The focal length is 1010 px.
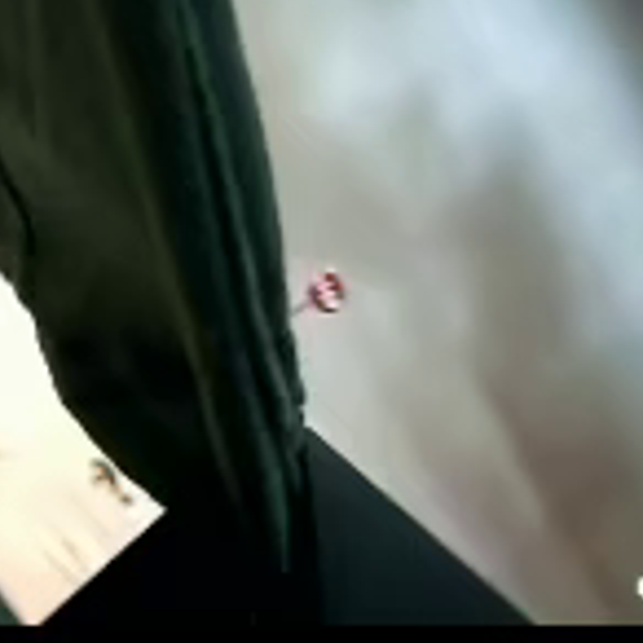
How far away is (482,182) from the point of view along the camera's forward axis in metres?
0.757

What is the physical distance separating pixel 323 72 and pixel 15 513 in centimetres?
35.3

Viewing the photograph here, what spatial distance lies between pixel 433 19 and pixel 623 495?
40.5 centimetres

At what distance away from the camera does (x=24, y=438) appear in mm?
585

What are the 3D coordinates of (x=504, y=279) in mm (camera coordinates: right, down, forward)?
(136, -31, 768)

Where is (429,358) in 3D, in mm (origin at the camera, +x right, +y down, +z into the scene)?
(78, 27, 736)

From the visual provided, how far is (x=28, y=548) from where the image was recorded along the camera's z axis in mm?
584

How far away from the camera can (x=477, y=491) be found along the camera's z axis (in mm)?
760

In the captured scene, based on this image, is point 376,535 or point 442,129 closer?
point 376,535

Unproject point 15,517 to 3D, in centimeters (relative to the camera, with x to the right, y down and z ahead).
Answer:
(-17.8, 11.5, 58.0)

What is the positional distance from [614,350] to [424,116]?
0.823 ft

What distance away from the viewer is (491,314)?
30.00 inches

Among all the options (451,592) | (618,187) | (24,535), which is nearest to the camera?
(451,592)

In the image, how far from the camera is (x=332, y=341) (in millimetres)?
695

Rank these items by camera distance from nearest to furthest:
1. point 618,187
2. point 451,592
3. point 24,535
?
point 451,592, point 24,535, point 618,187

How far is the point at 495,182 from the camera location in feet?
2.505

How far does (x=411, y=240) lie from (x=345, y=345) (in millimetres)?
93

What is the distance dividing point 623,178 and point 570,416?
0.642 feet

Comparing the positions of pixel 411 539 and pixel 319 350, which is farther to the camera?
pixel 319 350

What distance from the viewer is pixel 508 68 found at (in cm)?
76.6

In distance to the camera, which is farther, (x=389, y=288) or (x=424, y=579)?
(x=389, y=288)

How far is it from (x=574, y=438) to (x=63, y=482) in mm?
410

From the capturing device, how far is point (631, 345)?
2.735 ft
